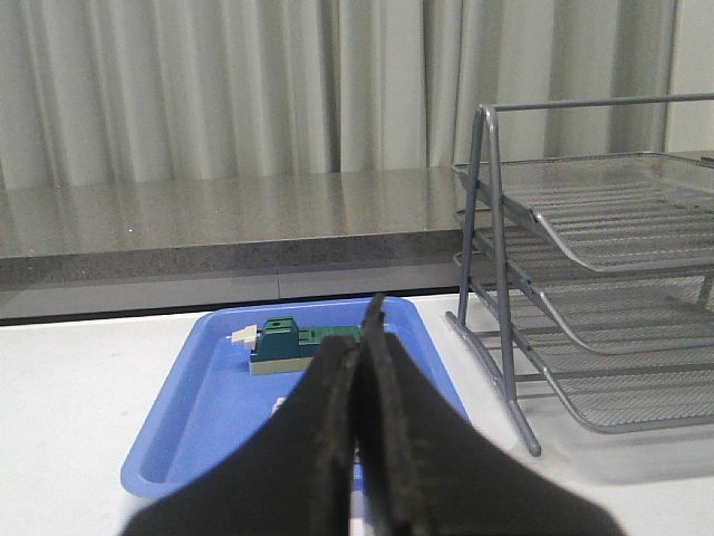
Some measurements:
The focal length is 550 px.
Q: I want to know how far the surface at x=198, y=103 is from the camera. Measure in cm. Leave out the unit.
A: 108.7
Q: If I drew a straight line from the surface at x=78, y=181 to the surface at x=446, y=74, how long would it be in cm? Leave out the unit.
A: 77.1
Q: Assess if the surface at x=213, y=295 is at a larger distance from the camera than the surface at x=271, y=132.
A: no
Q: How far off is the surface at x=85, y=185 from whoever took this picture in cm? Leave out the unit.
A: 111.5
Q: Can you tell if the surface at x=446, y=74 is more than 200cm away from the camera?
A: no
Q: What distance is there between the surface at x=85, y=185 and the surface at x=271, y=132 in cm? Leave out the unit.
A: 38.8
Q: Estimate the true distance between the surface at x=198, y=103 and the surface at x=145, y=166. Measure in cm. Leave out the unit.
A: 17.3
Q: Estimate how far from the lens the surface at x=78, y=181 is. Measure in cm. Leave out the unit.
A: 112.4
